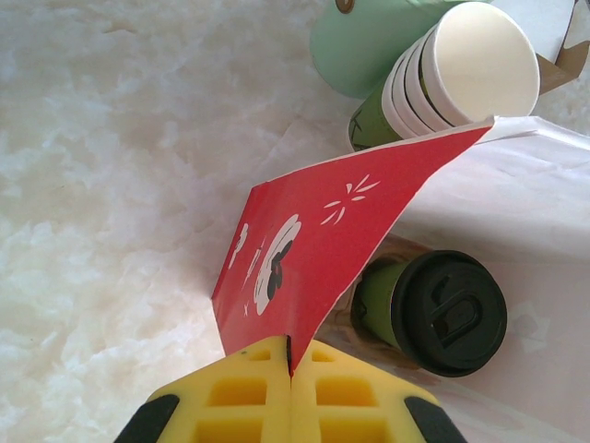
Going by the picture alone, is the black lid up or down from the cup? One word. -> down
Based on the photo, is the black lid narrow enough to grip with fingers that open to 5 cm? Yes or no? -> no
